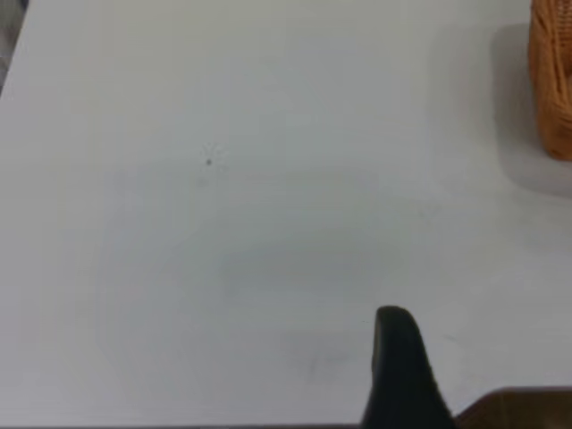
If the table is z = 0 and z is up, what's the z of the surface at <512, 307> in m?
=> 0.000
